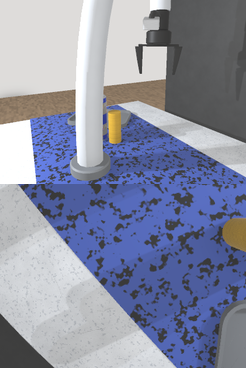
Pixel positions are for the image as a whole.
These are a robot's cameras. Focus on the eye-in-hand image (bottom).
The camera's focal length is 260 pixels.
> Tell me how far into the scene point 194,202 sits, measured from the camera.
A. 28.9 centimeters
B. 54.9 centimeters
A.
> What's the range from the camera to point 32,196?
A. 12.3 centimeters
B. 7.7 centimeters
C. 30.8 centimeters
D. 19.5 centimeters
C.
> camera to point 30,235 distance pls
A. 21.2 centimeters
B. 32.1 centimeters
B.
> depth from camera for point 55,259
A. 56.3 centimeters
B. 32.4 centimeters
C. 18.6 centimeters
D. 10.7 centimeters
B.
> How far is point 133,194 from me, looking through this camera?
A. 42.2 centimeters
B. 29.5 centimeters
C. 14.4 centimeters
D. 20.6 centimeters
B.
